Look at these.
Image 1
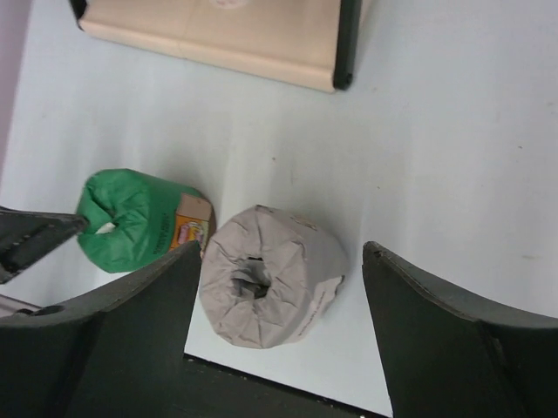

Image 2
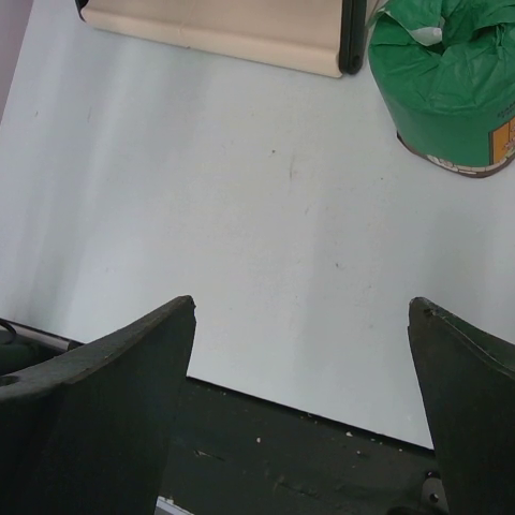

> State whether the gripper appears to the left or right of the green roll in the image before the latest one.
Right
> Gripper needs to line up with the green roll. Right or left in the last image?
Right
